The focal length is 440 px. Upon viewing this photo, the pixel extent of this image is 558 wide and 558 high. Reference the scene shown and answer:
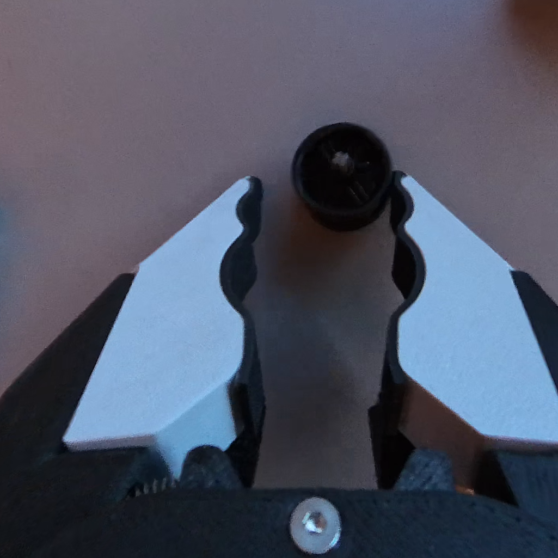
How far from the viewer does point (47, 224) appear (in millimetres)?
166

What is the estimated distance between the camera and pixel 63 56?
164mm

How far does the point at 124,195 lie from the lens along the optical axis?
16.2 cm

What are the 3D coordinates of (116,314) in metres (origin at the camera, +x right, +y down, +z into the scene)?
(-0.030, 0.006, 0.089)

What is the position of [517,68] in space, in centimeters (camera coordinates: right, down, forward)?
(8.6, -7.6, 14.0)

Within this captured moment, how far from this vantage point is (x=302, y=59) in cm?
15.1

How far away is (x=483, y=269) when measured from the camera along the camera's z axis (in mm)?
90

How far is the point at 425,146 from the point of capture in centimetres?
14.6

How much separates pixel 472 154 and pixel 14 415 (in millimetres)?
143

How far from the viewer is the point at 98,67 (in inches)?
6.39

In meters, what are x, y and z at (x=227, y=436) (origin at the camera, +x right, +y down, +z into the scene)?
(-0.008, 0.025, 0.079)

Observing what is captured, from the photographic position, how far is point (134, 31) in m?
0.160

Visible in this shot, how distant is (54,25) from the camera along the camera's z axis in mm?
164
